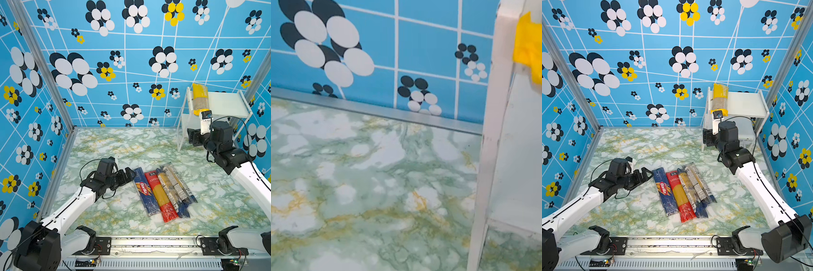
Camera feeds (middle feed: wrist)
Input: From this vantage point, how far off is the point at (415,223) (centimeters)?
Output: 46.8 cm
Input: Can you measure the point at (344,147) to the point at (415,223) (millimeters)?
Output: 178 mm
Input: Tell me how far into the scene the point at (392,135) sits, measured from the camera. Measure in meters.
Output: 0.567 m
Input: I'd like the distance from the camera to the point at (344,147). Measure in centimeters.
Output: 56.4 cm
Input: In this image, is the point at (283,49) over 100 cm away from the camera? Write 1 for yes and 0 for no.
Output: 0
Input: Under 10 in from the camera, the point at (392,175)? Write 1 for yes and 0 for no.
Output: 0
